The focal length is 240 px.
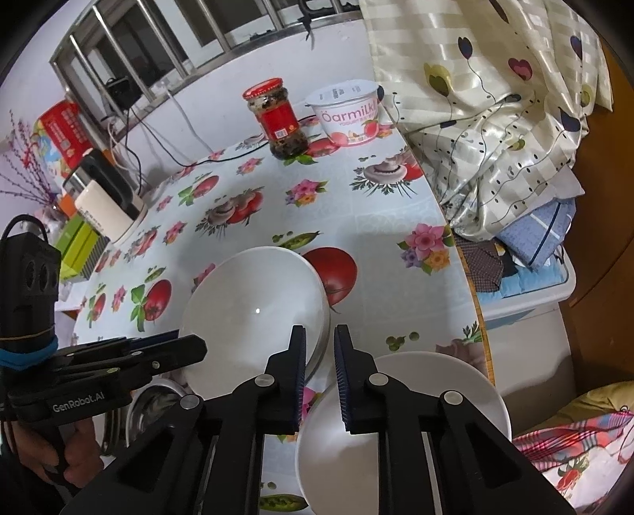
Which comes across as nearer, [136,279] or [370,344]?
[370,344]

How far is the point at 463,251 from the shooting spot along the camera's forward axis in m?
0.47

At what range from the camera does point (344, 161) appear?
324mm

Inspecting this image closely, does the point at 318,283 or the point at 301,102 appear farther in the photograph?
the point at 301,102

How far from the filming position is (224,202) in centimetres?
36.8

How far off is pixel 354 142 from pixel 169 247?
343 millimetres

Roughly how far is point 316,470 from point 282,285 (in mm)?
125

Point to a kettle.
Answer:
(103, 197)

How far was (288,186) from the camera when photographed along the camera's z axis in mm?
329

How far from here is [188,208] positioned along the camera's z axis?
1.338ft

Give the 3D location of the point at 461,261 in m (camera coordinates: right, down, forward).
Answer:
(0.123, -0.007, 0.182)

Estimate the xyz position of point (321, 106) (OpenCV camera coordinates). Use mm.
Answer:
(7, -232, 293)

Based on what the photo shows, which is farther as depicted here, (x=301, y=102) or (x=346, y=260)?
(x=301, y=102)

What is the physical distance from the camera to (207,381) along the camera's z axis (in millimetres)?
141

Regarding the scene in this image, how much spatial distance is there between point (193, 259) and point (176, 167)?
56.0 centimetres

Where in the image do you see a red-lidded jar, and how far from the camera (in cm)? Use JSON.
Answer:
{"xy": [277, 118], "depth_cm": 31.4}

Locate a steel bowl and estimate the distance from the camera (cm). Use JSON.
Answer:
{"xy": [152, 403], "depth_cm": 17.3}

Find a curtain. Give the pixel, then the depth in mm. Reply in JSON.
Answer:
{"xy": [487, 118], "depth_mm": 288}

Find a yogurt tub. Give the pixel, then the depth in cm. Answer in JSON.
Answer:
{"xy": [349, 115], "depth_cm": 29.5}

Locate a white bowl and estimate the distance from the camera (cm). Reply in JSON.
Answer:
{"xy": [455, 377], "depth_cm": 10.1}

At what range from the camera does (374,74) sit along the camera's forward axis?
432mm

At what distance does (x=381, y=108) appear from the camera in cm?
38.4

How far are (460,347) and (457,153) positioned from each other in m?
0.36
